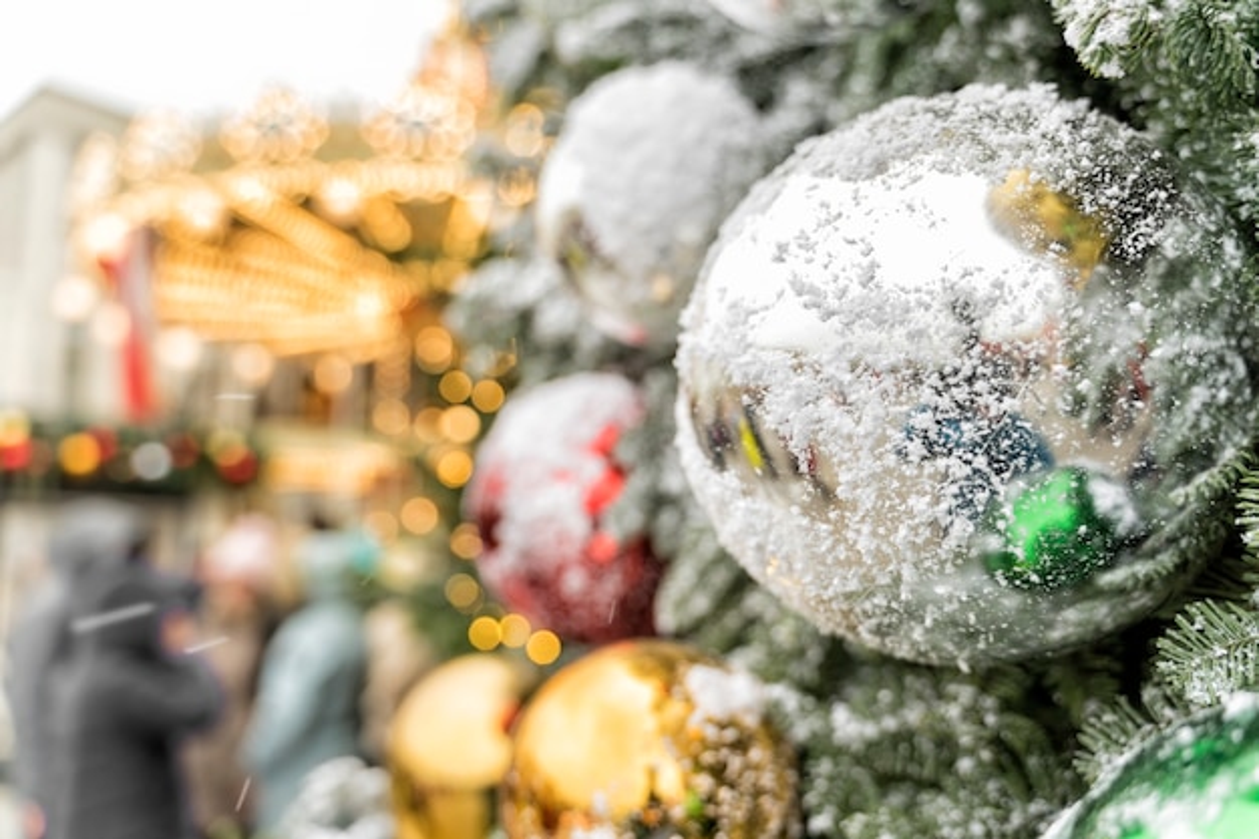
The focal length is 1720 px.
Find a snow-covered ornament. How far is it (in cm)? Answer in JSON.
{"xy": [646, 192], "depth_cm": 83.4}
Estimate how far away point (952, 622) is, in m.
0.617
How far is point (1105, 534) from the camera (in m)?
0.597
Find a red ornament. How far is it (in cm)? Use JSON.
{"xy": [564, 512], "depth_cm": 94.4}
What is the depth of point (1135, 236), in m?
0.594
